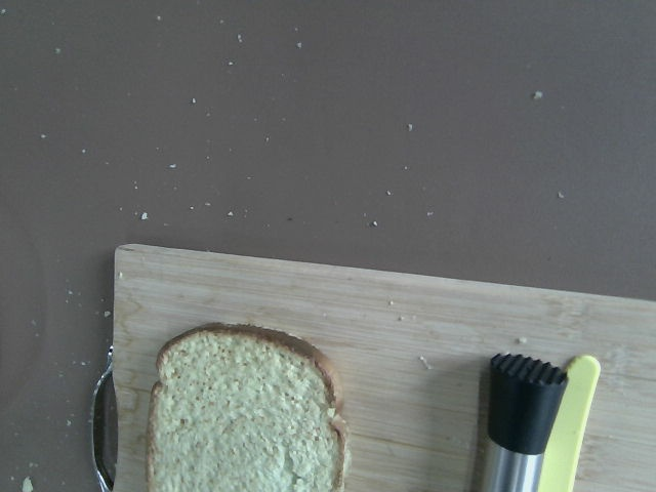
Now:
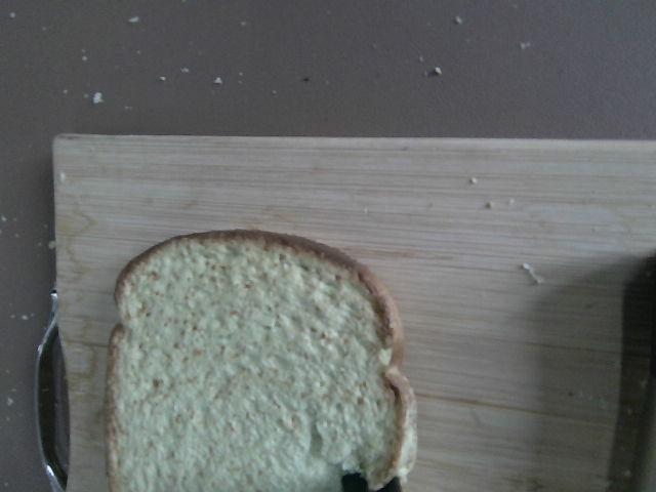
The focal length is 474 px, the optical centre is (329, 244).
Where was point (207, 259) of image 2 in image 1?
[219, 345]
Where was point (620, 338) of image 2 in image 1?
[476, 406]
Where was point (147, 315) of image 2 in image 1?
[178, 377]
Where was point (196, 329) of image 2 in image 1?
[211, 389]
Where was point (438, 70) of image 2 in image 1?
[375, 223]
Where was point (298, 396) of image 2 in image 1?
[277, 434]
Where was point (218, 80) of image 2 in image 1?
[230, 213]
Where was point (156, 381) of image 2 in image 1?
[183, 420]
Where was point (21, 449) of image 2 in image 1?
[75, 458]
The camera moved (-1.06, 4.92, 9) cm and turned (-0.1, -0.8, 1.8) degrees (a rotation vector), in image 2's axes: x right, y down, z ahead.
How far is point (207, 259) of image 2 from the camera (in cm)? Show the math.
In image 1: (219, 345)
Lens distortion: small
Corrected for the turn = (219, 345) rotated by (0.1, 0.8, -1.8) degrees = (229, 347)
Parallax in y = 347 - 259 = 88 px
Pixels from centre = 347 - 244 = 103 px
Depth = (focal length * move down - pixels from centre * move ahead) / parallax = (474 * 4.92 - 103 * 9) / 88 = (2332.08 - 927) / 88 = 1405.08 / 88 = 16.0 cm
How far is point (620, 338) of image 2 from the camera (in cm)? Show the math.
In image 1: (476, 406)
Lens distortion: small
Corrected for the turn = (476, 406) rotated by (0.1, 0.8, -1.8) degrees = (488, 401)
Parallax in x = 488 - 620 = -132 px
Pixels from centre = 488 - 329 = 159 px
Depth = (focal length * move right - pixels from centre * move ahead) / parallax = (474 * (-1.06) - 159 * 9) / (-132) = (-502.44 - 1431) / (-132) = -1933.44 / (-132) = 14.6 cm
